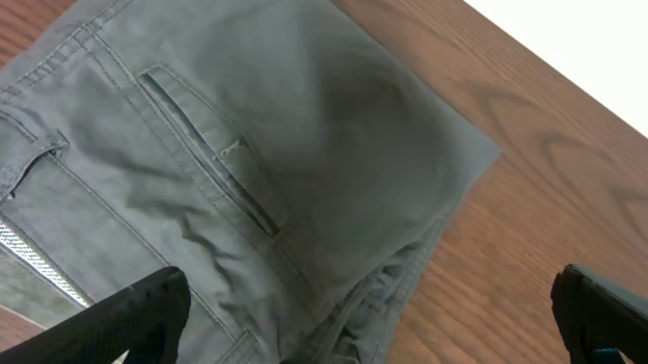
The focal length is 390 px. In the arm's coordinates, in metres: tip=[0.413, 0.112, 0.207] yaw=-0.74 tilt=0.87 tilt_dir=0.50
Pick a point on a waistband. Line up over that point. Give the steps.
Waistband: at (55, 40)
Spot straight below the gripper: (277, 288)
Error right in the image ≈ -0.142 m
Error up in the image ≈ 0.135 m
Image right, in the arm's axes = (cos(yaw), sin(yaw)) = (cos(-0.74), sin(-0.74)) = (0.738, -0.674)
Image up, in the arm's axes = (-sin(yaw), cos(yaw)) = (0.674, 0.738)
Move = error right × image right + error up × image up = -0.142 × (0.738, -0.674) + 0.135 × (0.674, 0.738) = (-0.014, 0.195) m
Goal = tip + move = (0.413, 0.112) + (-0.014, 0.195) = (0.399, 0.307) m
Distance to move = √((-0.014)² + 0.195²) = 0.196 m
Lined up already (within 0.02 m)? 0.196 ≥ 0.02, so no
